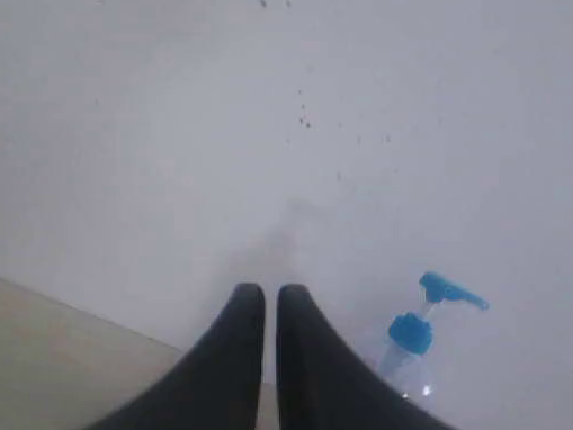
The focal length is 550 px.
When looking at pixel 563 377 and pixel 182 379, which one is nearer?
pixel 182 379

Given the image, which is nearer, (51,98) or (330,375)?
(330,375)

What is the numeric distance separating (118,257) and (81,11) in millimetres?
275

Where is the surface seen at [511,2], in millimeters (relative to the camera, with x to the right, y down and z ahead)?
(213, -201, 524)

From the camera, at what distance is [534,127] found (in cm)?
57.1

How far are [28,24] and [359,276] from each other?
1.480 feet

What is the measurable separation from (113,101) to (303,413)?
578mm

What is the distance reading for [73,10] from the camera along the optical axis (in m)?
0.565

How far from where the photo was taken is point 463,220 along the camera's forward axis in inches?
23.73

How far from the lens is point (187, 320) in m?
0.686

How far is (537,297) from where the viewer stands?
2.047ft

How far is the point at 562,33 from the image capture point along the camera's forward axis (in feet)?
1.744

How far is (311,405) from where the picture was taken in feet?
0.233

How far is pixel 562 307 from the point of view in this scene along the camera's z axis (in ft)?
2.063

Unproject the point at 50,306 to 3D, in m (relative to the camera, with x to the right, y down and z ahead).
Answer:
(-0.283, 0.109, 0.668)

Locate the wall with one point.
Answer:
(305, 119)

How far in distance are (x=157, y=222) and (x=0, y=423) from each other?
253mm
